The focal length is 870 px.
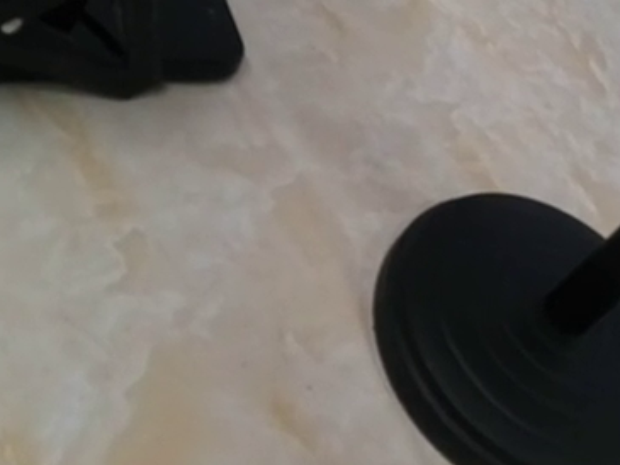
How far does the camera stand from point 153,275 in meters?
0.244

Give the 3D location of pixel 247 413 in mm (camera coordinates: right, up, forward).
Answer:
(-17, -48, 229)

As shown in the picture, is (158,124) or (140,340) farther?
(158,124)

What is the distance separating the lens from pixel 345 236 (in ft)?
0.915

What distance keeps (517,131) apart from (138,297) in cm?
18.2

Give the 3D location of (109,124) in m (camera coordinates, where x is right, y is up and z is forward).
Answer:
(-0.063, 0.034, 0.272)

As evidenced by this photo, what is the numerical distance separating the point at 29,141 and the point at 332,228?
9.8cm

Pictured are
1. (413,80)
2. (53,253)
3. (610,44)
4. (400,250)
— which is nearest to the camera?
(53,253)

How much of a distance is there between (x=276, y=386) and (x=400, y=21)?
190 mm

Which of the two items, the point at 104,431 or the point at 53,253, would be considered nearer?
the point at 104,431

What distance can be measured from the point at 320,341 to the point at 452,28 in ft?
0.611

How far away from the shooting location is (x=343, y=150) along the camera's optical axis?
30.3cm

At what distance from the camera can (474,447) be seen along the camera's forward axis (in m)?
0.235

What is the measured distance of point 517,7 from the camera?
16.10 inches

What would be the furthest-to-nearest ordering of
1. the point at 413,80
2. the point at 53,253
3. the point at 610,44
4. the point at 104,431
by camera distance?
the point at 610,44 > the point at 413,80 > the point at 53,253 > the point at 104,431

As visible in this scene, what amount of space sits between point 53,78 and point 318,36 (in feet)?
0.363

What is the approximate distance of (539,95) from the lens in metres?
0.370

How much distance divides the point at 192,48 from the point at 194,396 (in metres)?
0.124

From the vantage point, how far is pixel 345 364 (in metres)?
0.249

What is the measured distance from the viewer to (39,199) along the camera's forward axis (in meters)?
0.246

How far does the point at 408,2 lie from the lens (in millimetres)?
375

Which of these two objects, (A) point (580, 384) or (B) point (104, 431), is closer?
(B) point (104, 431)

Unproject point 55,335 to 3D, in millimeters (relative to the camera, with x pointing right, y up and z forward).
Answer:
(-67, -26, 222)
